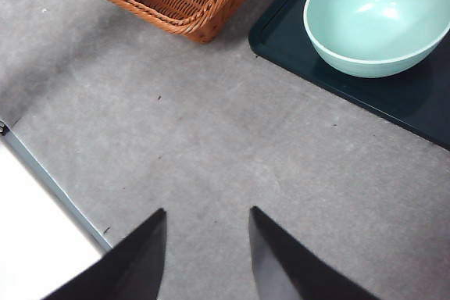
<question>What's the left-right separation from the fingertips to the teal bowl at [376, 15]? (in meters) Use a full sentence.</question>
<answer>The off-center distance of the teal bowl from the gripper centerline is 0.170 m to the right.</answer>
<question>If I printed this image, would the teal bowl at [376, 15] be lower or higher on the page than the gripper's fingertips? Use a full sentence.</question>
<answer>The teal bowl at [376, 15] is higher in the image.</answer>
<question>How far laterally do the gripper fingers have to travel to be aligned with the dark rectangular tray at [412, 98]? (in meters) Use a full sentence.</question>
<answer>The lateral offset of the dark rectangular tray from the gripper fingertips is 0.183 m to the right.</answer>
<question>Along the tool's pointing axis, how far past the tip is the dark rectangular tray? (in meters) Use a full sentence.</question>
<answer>The axial distance from the jaws to the dark rectangular tray is 0.200 m.</answer>
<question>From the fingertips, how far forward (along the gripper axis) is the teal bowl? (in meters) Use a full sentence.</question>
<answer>Depth-wise, along the approach, the teal bowl lies in front of the fingers by 0.269 m.</answer>
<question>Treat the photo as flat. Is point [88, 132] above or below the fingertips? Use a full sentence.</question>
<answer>In the photo, point [88, 132] is above the fingertips.</answer>
